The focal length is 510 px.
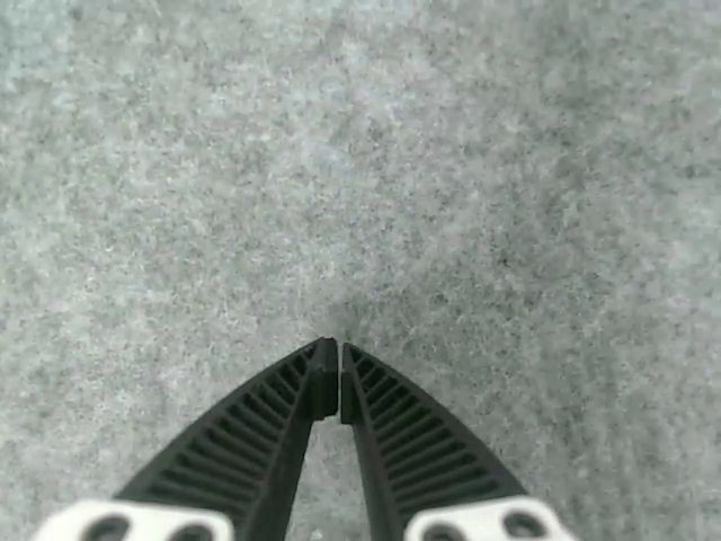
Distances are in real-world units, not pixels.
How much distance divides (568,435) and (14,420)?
5.88 inches

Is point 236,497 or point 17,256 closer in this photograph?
point 236,497

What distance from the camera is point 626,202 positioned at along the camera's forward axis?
5.49 inches

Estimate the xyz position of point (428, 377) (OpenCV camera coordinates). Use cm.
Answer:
(1.5, 2.8, 13.6)

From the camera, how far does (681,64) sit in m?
0.143

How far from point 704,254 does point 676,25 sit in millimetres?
66

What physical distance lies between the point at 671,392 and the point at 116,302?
0.151 meters

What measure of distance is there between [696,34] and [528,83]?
50 mm

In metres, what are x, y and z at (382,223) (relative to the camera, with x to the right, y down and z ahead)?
(0.003, -0.013, 0.141)

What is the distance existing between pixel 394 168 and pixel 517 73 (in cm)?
4.4

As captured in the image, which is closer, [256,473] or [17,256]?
[256,473]

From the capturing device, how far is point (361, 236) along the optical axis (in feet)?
0.463

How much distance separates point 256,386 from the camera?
104mm

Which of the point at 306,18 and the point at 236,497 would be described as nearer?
the point at 236,497

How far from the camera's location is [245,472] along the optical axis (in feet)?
0.274

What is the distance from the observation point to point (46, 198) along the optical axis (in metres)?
0.146

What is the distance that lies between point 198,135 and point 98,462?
0.094m

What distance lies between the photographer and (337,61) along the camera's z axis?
0.147 meters

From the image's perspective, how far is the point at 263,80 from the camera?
147 mm

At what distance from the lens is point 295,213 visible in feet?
0.468

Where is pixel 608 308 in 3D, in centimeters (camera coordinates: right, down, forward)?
(6.4, 1.0, 13.7)
